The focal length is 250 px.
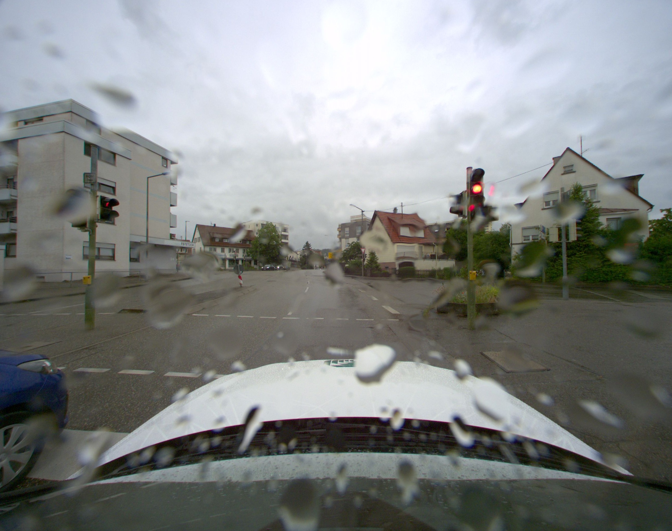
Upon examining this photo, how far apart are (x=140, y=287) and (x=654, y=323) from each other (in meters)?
22.7

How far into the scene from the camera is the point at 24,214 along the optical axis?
20904 millimetres

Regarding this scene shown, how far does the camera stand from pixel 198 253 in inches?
2666

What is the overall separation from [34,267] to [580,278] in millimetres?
42480

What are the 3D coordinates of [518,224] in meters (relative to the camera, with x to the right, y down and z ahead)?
(16.46, -3.59, 23.27)

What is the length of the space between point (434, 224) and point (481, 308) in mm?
56114

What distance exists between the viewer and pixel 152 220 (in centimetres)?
2913

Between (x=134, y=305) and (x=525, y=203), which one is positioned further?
(x=525, y=203)

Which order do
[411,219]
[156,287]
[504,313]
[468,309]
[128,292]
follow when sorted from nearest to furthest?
1. [468,309]
2. [504,313]
3. [128,292]
4. [156,287]
5. [411,219]

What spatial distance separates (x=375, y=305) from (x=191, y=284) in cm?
1444

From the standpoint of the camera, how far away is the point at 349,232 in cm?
6432

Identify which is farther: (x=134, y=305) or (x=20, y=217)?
(x=20, y=217)

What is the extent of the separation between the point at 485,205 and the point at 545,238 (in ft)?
62.2

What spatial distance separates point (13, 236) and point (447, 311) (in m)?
34.9

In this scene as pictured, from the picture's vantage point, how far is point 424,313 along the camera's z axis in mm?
7253

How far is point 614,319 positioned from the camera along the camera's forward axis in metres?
5.77

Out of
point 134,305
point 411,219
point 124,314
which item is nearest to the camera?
point 124,314

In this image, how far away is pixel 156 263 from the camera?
29.7 meters

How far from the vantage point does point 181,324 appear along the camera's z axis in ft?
20.8

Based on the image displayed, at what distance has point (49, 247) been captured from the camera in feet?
66.3

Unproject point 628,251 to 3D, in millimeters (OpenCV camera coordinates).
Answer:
(19273, -806, 16854)

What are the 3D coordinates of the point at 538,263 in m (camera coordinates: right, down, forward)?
(15.67, -0.01, 19.97)

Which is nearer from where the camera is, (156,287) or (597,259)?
(156,287)
